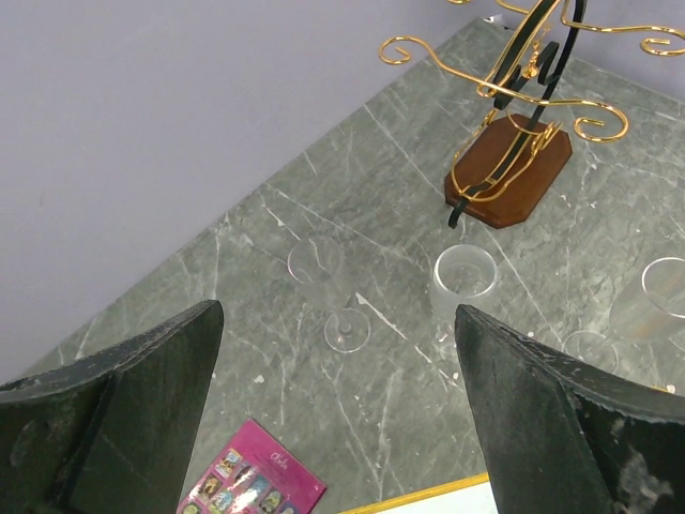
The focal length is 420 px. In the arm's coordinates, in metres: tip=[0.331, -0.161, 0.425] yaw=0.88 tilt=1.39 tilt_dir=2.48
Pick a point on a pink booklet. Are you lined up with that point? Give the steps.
Pink booklet: pixel (253, 477)
Going straight down, the gripper lands at: (404, 443)
Offset right in the image ≈ -0.184 m
Offset up in the image ≈ -0.037 m
Image right, in the arm's axes = (cos(yaw), sin(yaw)) = (cos(0.88), sin(0.88)) = (0.637, 0.771)
Image up, in the arm's axes = (-sin(yaw), cos(yaw)) = (-0.771, 0.637)
Move = offset right × image right + offset up × image up = -0.184 × (0.637, 0.771) + (-0.037) × (-0.771, 0.637) = (-0.089, -0.165) m
New position = tip + move = (0.331, -0.161) + (-0.089, -0.165) = (0.242, -0.326) m
Distance to move = √((-0.089)² + (-0.165)²) = 0.187 m
Lined up (within 0.02 m)? 0.187 ≥ 0.02, so no
